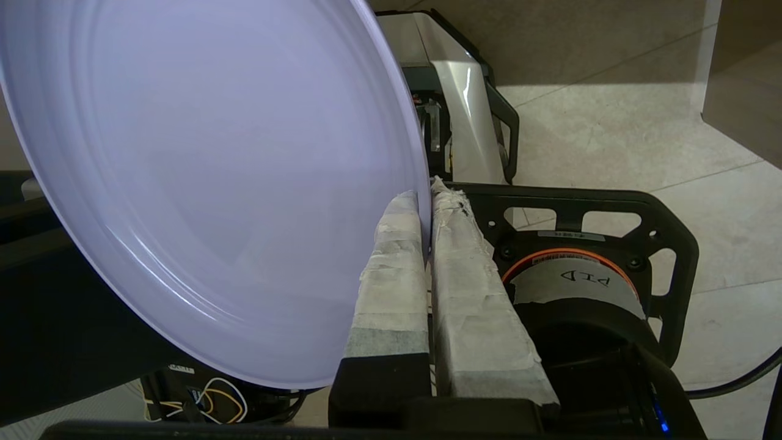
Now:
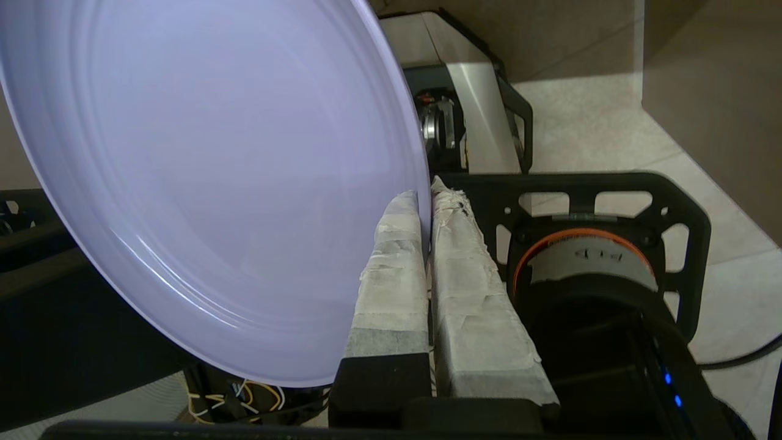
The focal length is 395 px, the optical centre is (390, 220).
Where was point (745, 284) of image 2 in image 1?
[780, 307]
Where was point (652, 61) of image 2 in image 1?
[729, 71]
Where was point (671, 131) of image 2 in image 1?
[748, 145]
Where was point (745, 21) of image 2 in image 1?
out of view
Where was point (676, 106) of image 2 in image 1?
[759, 119]
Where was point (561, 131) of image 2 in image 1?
[609, 138]
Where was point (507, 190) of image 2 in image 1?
moved
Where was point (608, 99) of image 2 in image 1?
[664, 108]
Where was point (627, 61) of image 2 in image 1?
[690, 69]
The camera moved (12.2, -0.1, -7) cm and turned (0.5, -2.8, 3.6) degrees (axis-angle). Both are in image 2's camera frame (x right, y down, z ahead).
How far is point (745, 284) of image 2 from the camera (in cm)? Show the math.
Match in image 1: (780, 307)
Lens distortion: too large to triangulate
Estimated depth ≈ 95.4 cm
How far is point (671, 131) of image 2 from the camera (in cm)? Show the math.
Match in image 1: (748, 145)
Lens distortion: too large to triangulate
Estimated depth ≈ 68.4 cm
